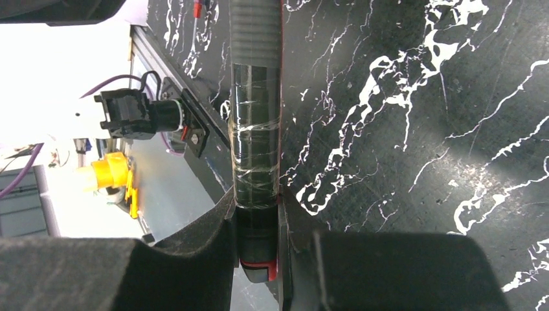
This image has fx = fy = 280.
By my estimate, point (322,203) is 34.1 cm from the camera.
By my estimate, point (36,199) is 207.1 cm from the camera.
By my estimate, point (68,85) is 70.8 cm from the camera.
By my estimate, point (161,102) is 53.3 cm from the camera.
By my estimate, point (25,256) is 3.2 cm from the camera.
By my estimate, point (49,225) is 201.1 cm from the camera.
